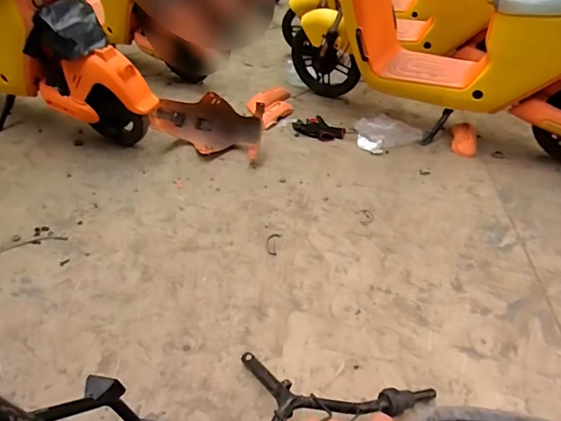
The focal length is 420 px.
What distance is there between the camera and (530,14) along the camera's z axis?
1.414 meters

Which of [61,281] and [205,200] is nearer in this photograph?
[61,281]

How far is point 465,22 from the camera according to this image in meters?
2.062

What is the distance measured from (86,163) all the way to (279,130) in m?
0.801

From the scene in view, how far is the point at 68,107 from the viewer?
4.899 feet

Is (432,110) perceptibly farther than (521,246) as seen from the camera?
Yes

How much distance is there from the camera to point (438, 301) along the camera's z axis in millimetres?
1105

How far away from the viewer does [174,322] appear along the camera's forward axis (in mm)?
1015

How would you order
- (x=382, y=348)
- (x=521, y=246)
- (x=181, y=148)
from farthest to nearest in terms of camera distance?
(x=181, y=148) → (x=521, y=246) → (x=382, y=348)

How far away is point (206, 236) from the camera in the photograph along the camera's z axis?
4.150 ft

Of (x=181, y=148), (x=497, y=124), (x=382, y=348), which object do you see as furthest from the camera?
(x=497, y=124)

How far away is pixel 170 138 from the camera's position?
5.631ft

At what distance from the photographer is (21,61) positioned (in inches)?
59.97

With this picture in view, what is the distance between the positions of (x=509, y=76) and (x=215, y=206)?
1.187 m

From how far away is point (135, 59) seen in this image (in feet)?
7.661

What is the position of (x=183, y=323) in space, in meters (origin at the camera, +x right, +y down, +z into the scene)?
(-0.238, 0.278, 1.016)

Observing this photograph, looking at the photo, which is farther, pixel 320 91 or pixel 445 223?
pixel 320 91

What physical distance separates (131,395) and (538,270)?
3.769ft

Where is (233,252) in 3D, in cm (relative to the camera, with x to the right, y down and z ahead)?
(-13.9, 12.3, 122.5)

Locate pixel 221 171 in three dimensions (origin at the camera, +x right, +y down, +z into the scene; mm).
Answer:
(-223, -145, 1556)

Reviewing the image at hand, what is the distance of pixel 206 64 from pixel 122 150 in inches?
32.96

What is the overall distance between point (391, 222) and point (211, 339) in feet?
2.312

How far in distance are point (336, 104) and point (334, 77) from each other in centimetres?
19.3
